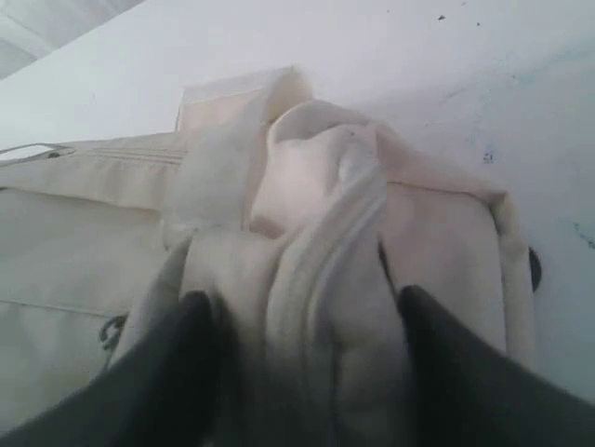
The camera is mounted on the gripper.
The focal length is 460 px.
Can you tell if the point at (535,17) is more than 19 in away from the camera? no
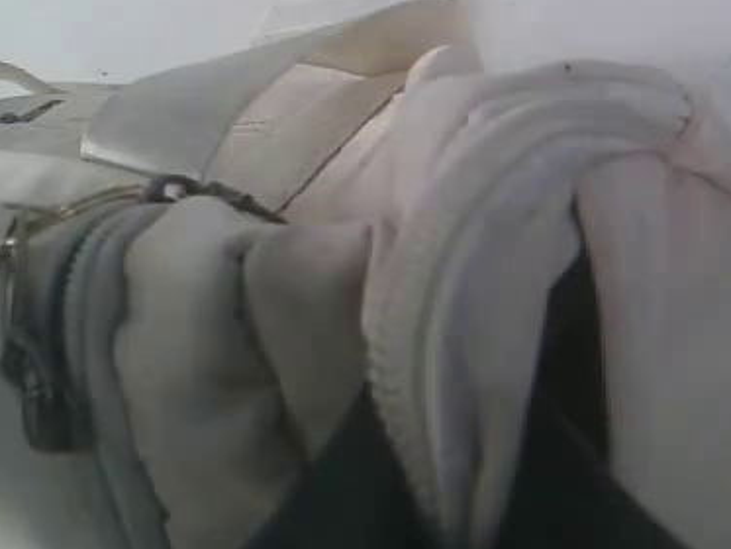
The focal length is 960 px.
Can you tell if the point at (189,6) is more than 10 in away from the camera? yes
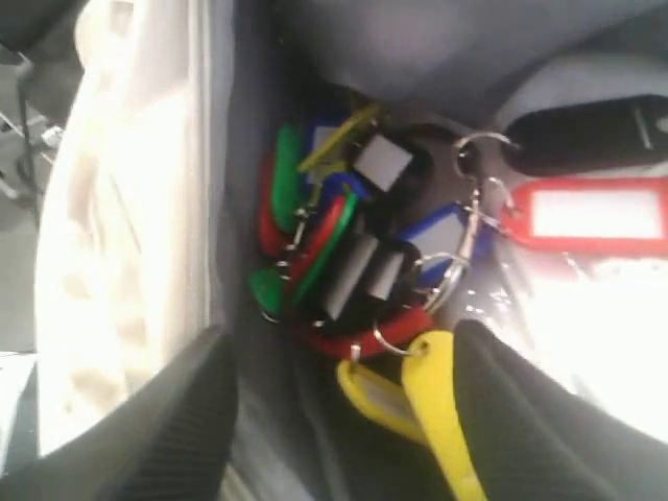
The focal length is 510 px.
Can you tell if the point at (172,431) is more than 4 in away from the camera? no
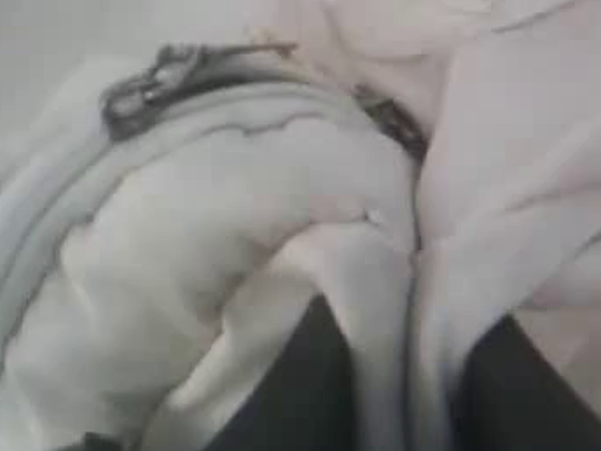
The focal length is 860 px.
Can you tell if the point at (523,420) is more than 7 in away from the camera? no
